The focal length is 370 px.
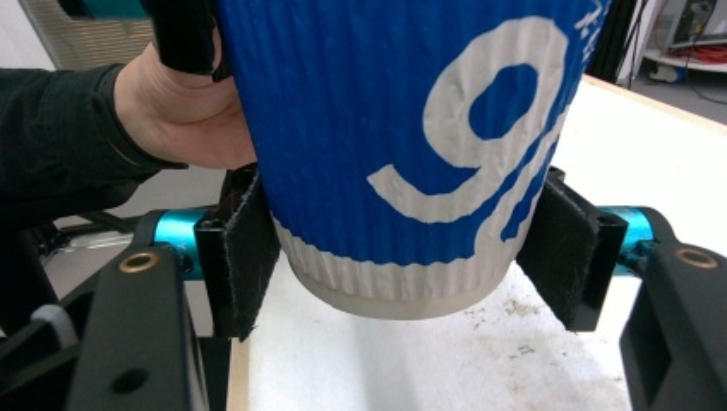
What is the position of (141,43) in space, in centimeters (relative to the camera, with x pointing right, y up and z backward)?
(-135.0, 98.4, -225.2)

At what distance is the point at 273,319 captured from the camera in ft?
0.84

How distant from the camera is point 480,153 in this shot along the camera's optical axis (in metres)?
0.06

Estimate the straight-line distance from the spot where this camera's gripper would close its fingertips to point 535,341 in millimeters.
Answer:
166

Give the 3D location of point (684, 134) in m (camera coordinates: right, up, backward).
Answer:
(0.371, 0.081, -0.426)

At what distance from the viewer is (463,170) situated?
66 mm

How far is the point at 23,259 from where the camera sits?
32.6cm

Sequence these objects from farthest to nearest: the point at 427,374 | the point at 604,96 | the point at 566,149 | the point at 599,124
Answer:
the point at 604,96 → the point at 599,124 → the point at 566,149 → the point at 427,374

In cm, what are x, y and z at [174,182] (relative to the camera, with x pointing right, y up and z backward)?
(-97.9, 11.7, -192.3)

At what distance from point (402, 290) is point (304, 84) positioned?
4.8cm

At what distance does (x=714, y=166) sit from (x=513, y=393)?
34.2 cm

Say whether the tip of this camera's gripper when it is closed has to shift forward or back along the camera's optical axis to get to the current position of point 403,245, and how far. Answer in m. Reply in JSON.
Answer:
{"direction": "back", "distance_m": 0.037}

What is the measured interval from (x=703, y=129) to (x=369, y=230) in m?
0.54

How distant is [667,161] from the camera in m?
0.38

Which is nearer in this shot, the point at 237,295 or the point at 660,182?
the point at 237,295

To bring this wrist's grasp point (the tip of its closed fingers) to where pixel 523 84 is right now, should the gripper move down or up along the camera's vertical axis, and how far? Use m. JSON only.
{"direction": "up", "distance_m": 0.025}

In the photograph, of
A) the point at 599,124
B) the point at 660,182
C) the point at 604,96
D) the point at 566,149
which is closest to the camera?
the point at 660,182

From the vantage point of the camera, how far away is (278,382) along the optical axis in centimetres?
21.6

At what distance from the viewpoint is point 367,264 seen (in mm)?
80

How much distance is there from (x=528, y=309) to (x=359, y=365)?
11.7 cm

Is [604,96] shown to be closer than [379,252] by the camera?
No

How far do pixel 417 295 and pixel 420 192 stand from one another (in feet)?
0.09

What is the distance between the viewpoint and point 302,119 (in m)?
0.06

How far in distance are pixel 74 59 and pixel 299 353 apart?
8.536 feet

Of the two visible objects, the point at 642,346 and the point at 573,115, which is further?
the point at 573,115

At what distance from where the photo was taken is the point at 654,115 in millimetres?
475

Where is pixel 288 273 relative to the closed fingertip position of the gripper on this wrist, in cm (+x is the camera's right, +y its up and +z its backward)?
(-6.7, -4.7, -17.8)
